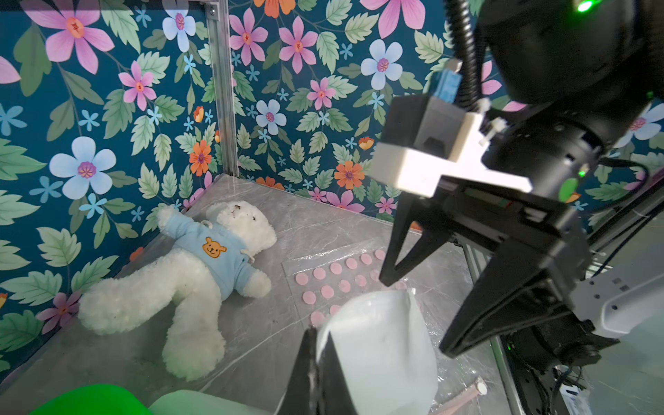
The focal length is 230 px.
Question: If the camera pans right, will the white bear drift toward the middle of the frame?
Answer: no

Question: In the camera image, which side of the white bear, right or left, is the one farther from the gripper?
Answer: left

